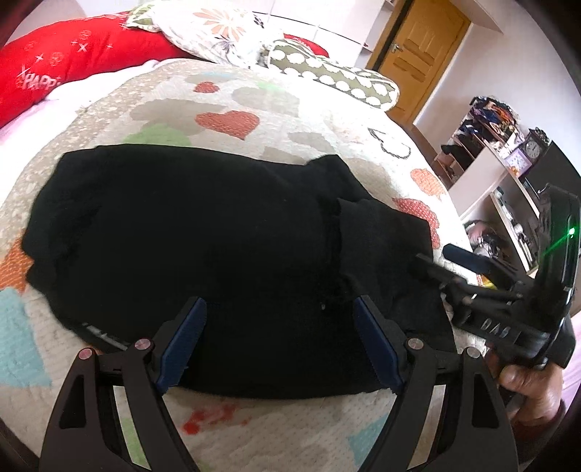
- Which one is closer to the lens, the surface at (156, 238) or the surface at (127, 287), in this image?
= surface at (127, 287)
- How long would a straight line from the surface at (127, 287) to the surface at (126, 210) be? (Unit: m)
= 0.056
- how far away is the surface at (126, 210) from the camera in this shot
(Unit: m)
= 0.133
